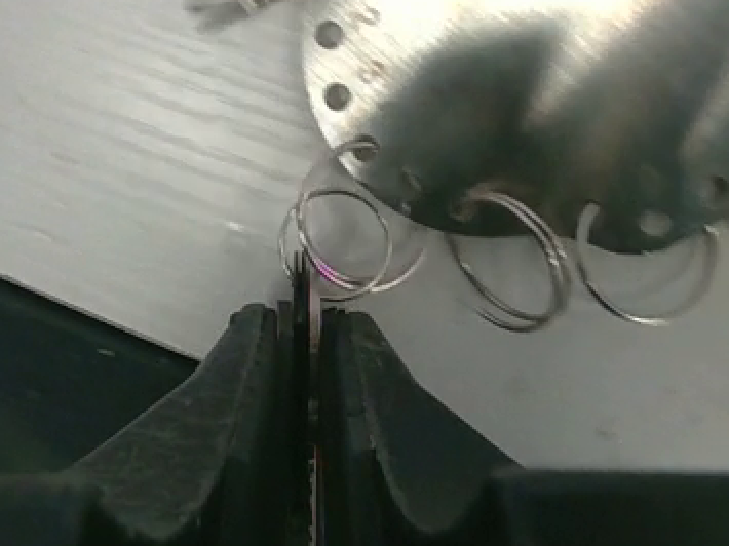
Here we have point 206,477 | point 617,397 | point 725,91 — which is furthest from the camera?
point 617,397

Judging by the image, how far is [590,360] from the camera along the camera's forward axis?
15.2cm

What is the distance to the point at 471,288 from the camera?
5.91 inches

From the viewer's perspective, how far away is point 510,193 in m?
0.141

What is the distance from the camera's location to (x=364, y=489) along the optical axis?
0.080 meters

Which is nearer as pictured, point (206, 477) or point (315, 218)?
point (206, 477)

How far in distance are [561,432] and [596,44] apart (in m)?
0.065

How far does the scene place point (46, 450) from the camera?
16.7 centimetres

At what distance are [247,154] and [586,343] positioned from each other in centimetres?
6.4

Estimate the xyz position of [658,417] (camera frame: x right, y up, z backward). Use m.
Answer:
(0.049, -0.024, -0.153)

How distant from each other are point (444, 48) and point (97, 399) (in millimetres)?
88

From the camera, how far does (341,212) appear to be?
0.487ft

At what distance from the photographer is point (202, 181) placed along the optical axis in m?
0.150

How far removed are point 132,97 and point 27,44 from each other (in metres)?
0.020

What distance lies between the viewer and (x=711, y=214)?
13.7 centimetres

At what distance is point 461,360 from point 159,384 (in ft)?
0.178

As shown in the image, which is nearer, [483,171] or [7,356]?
[483,171]

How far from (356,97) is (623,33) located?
0.041 m

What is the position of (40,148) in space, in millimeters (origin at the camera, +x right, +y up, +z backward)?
(-57, 22, -152)

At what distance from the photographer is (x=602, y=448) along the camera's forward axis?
0.512 ft

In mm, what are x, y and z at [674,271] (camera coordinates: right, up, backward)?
(49, 0, -145)

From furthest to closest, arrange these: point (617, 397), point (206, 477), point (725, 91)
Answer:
point (617, 397)
point (725, 91)
point (206, 477)

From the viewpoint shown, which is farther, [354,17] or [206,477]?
[354,17]
